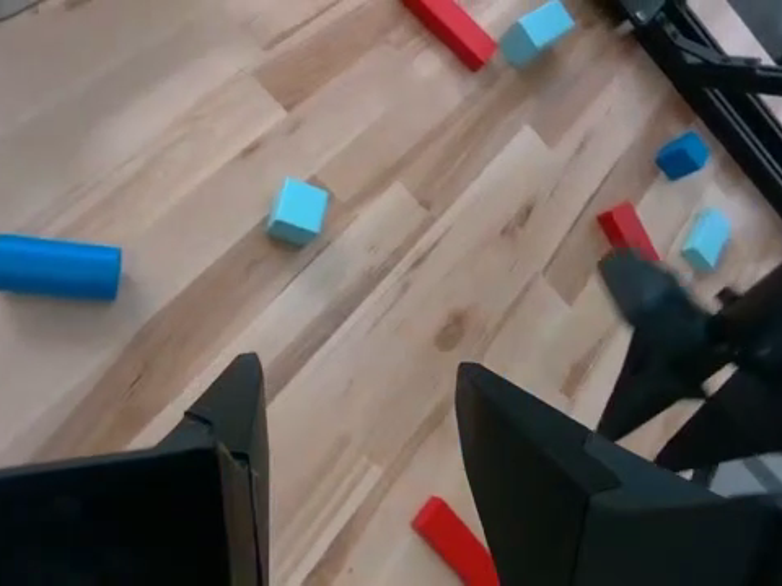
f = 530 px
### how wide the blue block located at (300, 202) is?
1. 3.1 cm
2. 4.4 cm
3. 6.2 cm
1

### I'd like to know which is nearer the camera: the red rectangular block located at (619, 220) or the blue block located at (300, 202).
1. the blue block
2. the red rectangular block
1

